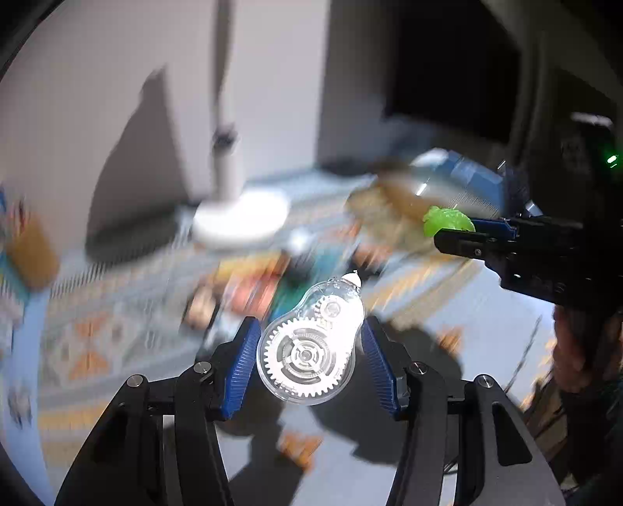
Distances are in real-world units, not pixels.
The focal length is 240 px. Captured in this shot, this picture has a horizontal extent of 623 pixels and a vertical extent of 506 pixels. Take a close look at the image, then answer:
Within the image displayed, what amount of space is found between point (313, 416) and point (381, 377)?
13.2 cm

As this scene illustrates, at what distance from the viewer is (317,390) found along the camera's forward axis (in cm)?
10.8

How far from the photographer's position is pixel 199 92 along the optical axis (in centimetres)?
28.7

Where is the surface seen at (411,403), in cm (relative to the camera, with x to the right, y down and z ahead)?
(3.4, 4.8, 6.4)

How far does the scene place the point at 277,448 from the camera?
152 mm

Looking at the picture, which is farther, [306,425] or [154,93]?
[154,93]

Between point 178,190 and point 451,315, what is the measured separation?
48.1 cm

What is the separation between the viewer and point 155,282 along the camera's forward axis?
10.70 inches

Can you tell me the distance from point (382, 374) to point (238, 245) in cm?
27.3

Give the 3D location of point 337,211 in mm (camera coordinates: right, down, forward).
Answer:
(51, -84, 413)

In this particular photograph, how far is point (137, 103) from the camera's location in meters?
0.24

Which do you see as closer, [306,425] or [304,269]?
[306,425]

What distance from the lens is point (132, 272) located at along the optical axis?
0.28 meters

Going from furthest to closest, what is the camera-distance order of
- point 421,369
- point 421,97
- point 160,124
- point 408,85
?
point 421,97 → point 408,85 → point 160,124 → point 421,369

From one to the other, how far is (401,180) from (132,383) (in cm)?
54.9

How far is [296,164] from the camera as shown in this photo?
0.48 metres

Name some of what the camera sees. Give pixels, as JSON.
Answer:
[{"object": "clear gear-wheel tape dispenser", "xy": [308, 356]}]

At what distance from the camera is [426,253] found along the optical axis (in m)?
0.35
